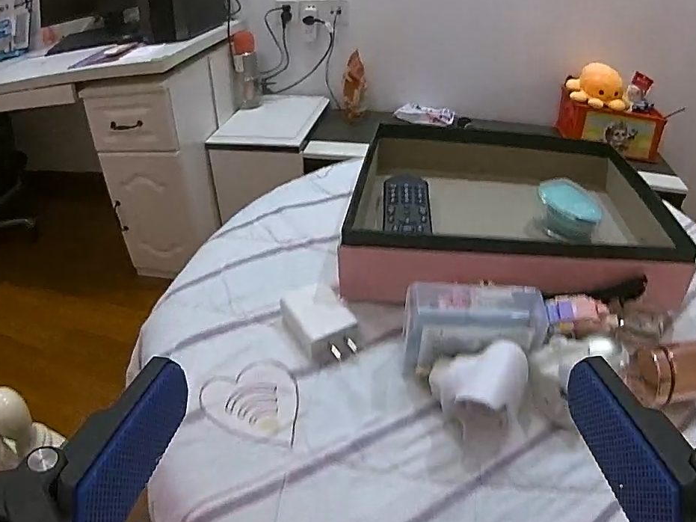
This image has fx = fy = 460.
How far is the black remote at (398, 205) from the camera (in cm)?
44.1
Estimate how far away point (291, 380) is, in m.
0.29
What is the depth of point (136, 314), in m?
1.29
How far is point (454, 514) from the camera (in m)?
0.21
